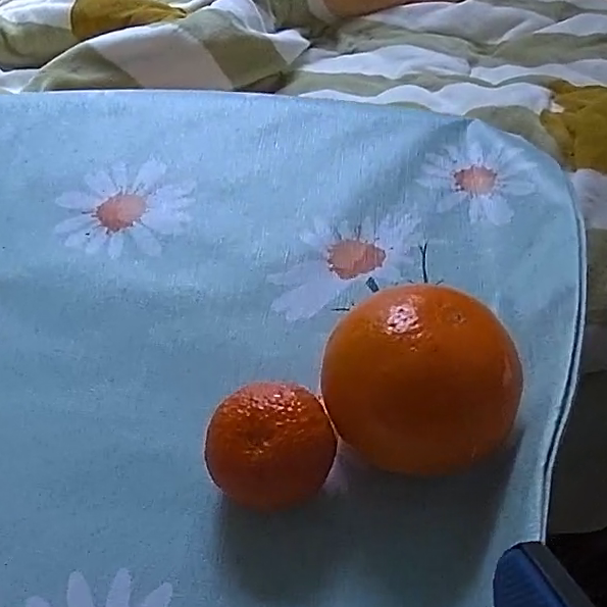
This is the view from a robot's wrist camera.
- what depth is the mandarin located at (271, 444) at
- 16.8 cm
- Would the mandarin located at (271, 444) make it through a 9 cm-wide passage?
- yes
